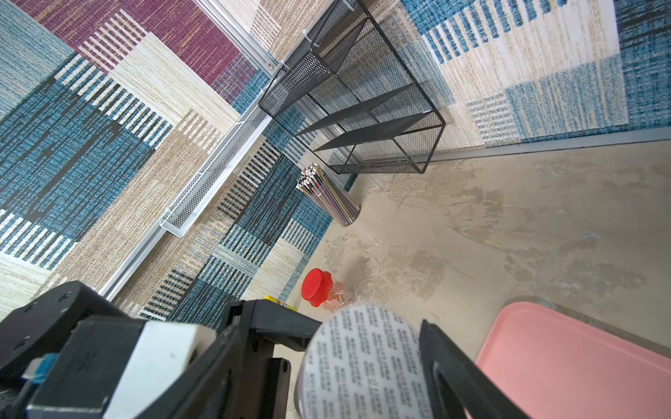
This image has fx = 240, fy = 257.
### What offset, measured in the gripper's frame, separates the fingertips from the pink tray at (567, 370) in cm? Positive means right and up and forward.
(25.4, -17.3, 9.4)

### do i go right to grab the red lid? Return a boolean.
False

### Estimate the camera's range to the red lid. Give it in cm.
48.4

